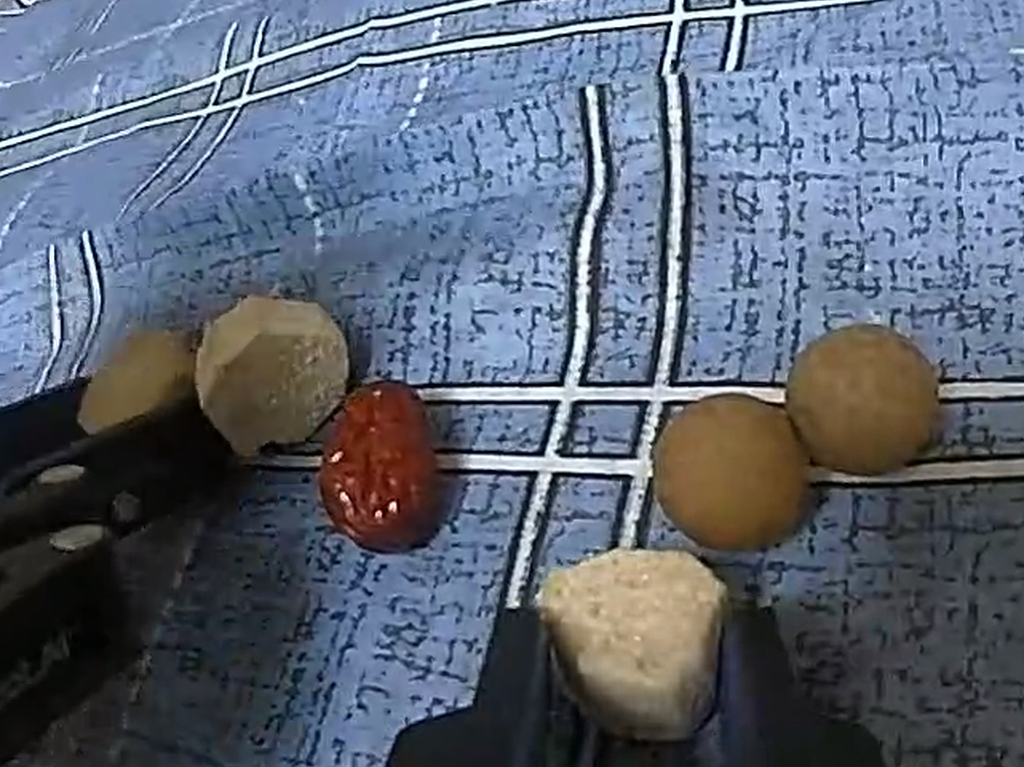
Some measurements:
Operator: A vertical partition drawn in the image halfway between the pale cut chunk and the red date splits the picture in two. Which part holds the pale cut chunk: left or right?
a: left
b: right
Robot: b
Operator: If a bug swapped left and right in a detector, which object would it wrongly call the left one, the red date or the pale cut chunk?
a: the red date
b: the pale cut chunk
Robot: b
